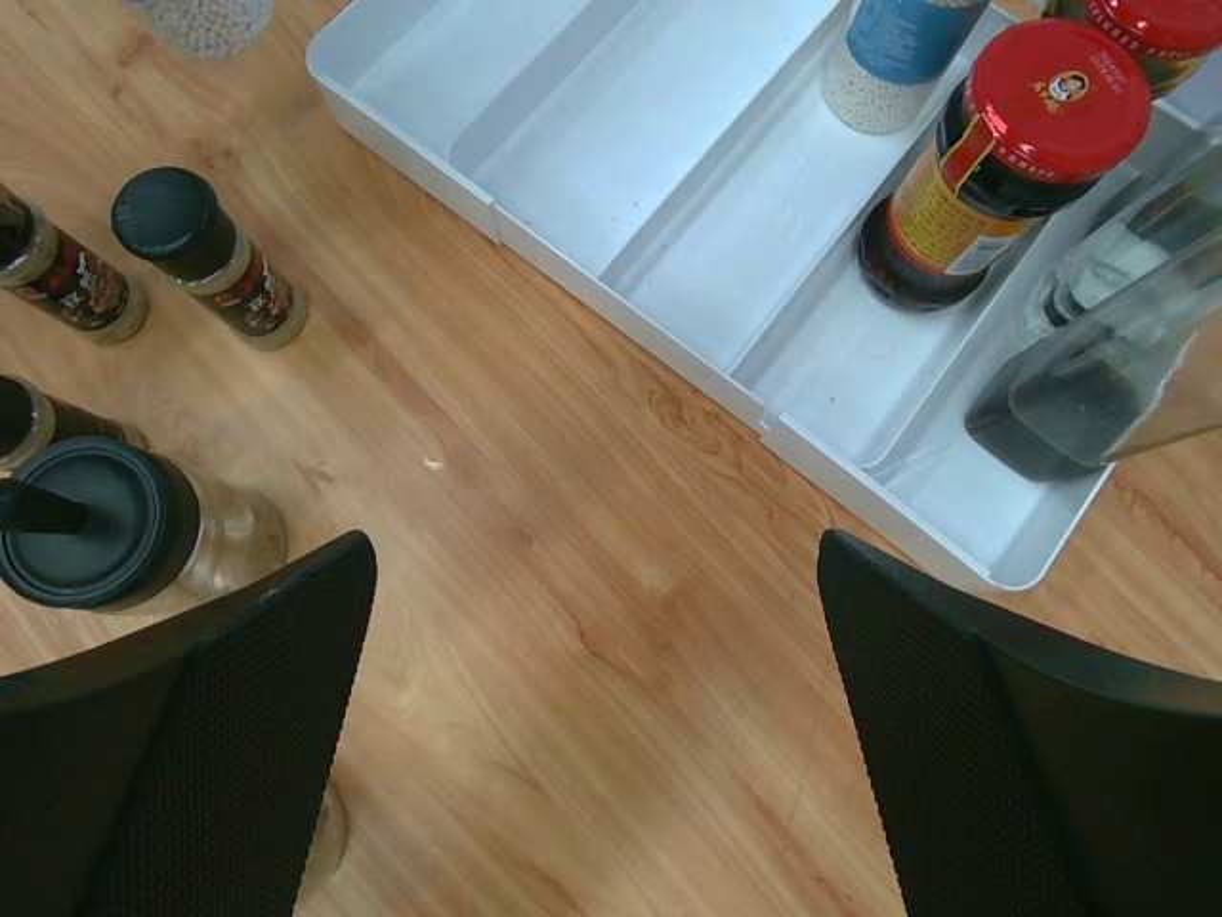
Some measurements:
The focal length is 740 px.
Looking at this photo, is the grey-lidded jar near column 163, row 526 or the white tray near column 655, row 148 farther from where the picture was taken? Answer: white tray
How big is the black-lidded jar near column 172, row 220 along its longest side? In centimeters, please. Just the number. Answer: 10.6
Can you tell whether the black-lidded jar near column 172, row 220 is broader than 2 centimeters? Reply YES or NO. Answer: YES
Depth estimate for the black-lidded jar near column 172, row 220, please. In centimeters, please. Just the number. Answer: 28.8
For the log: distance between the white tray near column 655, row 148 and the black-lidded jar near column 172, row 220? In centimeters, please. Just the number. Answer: 24.8
